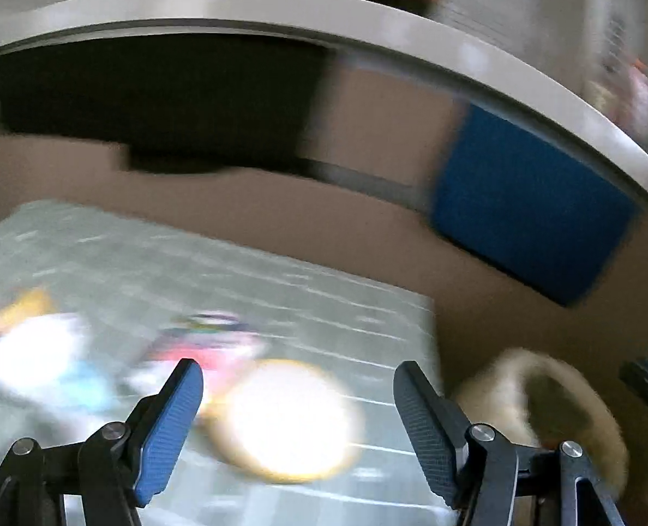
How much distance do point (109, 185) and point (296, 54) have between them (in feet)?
1.119

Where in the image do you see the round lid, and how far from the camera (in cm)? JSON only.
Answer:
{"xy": [289, 422], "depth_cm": 21.5}

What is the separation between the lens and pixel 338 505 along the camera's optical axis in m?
0.184

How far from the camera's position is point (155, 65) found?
34.5 centimetres

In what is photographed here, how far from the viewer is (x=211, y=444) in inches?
7.87

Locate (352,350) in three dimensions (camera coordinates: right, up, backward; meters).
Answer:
(0.029, -0.089, -0.333)

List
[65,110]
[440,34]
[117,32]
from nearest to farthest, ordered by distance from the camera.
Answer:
1. [440,34]
2. [117,32]
3. [65,110]

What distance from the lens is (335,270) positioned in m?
0.466

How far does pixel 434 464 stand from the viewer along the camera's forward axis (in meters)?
0.075

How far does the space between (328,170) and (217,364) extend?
28.0cm

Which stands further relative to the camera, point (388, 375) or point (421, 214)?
point (421, 214)

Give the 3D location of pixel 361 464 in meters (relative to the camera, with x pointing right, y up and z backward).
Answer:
(0.031, -0.150, -0.219)

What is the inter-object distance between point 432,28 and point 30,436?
52.9 cm

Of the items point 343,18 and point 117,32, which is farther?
point 117,32

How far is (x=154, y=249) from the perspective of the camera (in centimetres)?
39.2

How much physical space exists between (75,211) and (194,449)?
429 millimetres

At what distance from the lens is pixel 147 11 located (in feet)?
0.964

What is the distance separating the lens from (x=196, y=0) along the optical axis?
291mm
